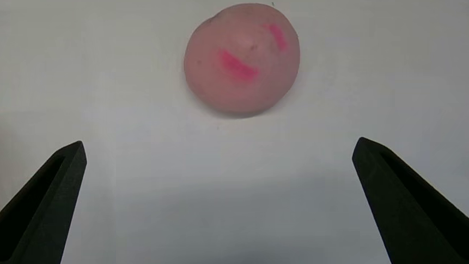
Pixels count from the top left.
1. Width across the peach, please. (Unit: cm)
approx. 6.9 cm
